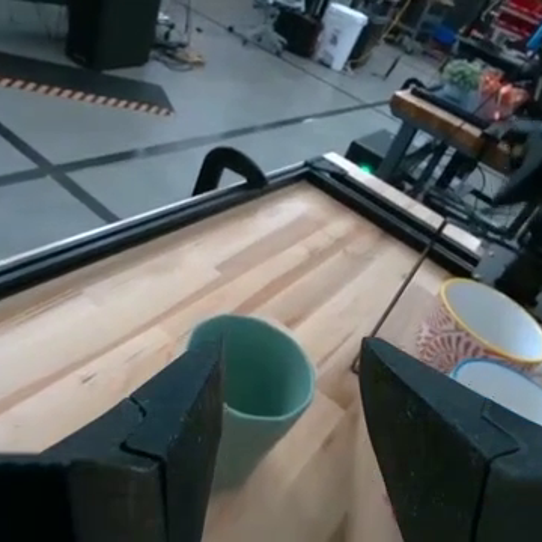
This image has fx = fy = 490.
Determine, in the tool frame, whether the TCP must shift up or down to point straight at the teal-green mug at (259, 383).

Down.

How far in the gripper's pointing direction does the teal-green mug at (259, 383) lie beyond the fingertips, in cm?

Approximately 22 cm.

